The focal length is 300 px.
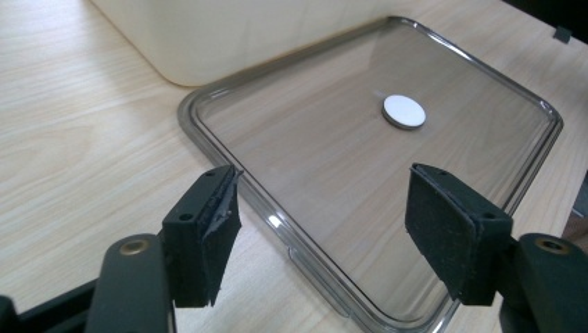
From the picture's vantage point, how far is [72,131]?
0.18 m

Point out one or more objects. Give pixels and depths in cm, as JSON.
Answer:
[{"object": "small white disc", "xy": [404, 110], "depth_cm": 25.0}]

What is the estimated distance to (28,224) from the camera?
14.9 centimetres

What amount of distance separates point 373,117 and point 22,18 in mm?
284

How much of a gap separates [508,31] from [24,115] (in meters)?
0.52

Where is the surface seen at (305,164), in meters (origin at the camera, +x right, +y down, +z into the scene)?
(0.008, -0.002, 0.203)

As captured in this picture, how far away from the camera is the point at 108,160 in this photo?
0.580 feet

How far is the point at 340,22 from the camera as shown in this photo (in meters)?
0.29

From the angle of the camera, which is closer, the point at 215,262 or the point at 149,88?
the point at 215,262

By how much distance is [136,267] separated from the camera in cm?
6.0

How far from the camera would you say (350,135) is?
0.742ft

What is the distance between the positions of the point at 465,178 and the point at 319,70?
0.483 ft

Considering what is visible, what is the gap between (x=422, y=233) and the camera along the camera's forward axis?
93mm

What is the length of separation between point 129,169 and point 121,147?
18mm

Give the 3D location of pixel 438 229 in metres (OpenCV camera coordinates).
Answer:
(0.040, 0.017, 0.083)

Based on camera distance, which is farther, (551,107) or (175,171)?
(551,107)

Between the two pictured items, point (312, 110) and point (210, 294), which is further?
point (312, 110)

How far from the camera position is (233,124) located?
211 millimetres
